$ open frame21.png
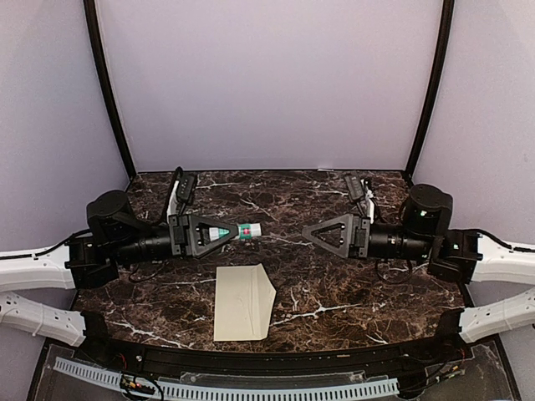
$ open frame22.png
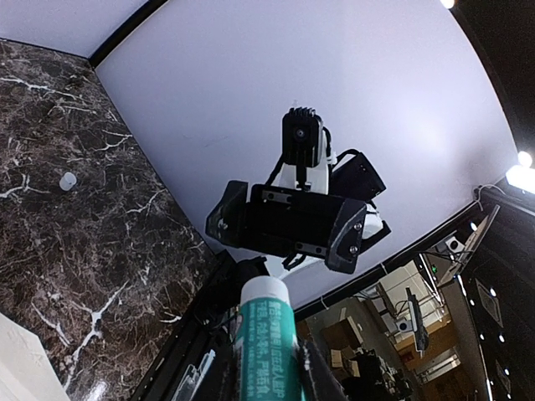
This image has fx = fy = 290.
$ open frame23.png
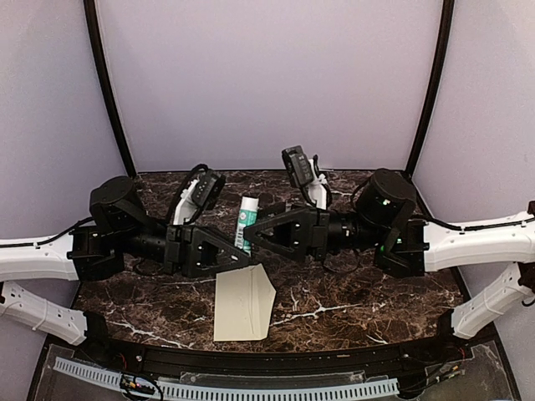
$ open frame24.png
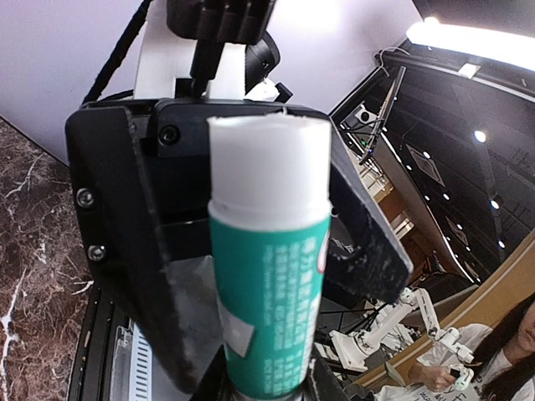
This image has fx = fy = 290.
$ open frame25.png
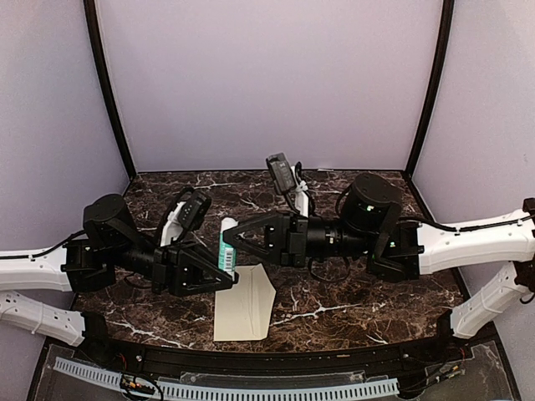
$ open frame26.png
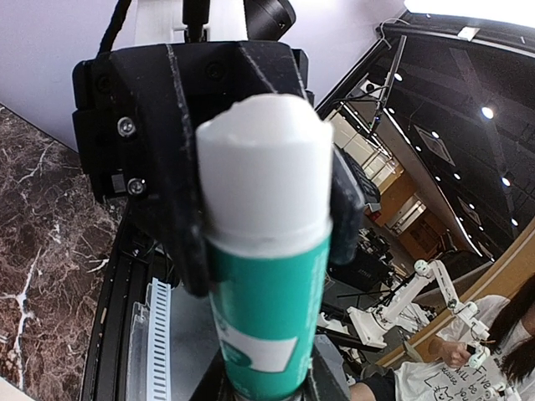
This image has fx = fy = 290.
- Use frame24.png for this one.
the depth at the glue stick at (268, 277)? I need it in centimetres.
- approximately 4.8 centimetres
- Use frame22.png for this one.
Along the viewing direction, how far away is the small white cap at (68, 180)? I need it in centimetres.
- approximately 39.1 centimetres
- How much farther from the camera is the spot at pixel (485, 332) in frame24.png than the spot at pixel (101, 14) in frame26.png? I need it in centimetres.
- 20.9 centimetres
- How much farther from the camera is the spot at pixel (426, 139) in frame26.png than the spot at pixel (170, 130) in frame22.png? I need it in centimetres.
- 402.3 centimetres
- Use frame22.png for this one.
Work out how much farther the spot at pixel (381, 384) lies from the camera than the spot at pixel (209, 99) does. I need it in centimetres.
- approximately 191.6 centimetres
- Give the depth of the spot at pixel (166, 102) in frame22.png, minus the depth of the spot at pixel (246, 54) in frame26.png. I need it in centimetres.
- 66.4 centimetres
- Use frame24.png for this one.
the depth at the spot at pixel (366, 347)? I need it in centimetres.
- approximately 84.7 centimetres
